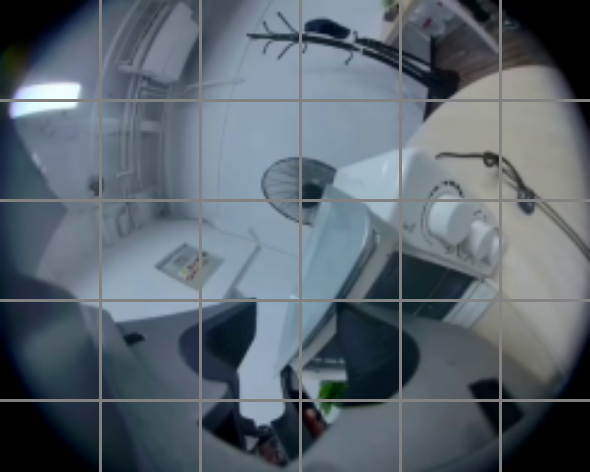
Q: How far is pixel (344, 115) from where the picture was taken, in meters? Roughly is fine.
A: 1.1 m
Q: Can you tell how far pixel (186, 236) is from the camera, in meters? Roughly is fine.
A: 1.4 m
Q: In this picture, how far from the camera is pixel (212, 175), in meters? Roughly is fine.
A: 1.5 m
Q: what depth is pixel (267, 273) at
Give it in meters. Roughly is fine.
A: 1.4 m
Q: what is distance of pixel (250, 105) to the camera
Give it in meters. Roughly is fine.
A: 1.1 m
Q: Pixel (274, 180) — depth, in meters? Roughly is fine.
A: 1.0 m
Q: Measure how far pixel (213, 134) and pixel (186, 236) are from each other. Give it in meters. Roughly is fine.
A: 1.2 m
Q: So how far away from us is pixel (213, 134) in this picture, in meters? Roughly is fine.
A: 1.2 m
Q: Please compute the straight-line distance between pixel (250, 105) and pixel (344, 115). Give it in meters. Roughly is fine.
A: 1.0 m
